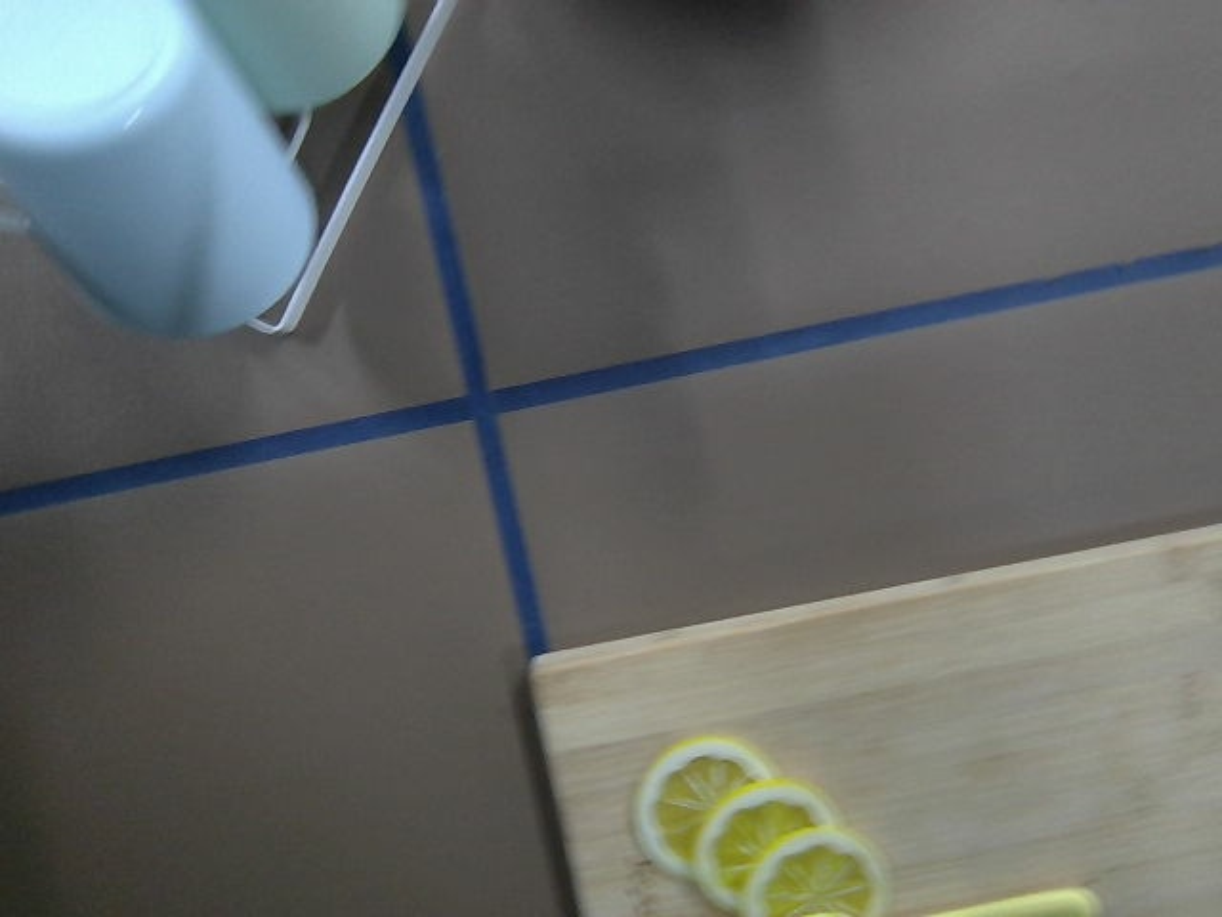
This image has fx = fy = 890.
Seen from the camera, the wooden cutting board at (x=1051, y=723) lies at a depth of 14.1 inches.
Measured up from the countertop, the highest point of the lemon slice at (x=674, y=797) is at 0.7 inches.
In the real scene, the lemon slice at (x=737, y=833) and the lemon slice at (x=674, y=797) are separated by 1.1 inches, point to point.
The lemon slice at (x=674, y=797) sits 14.0 inches from the camera.
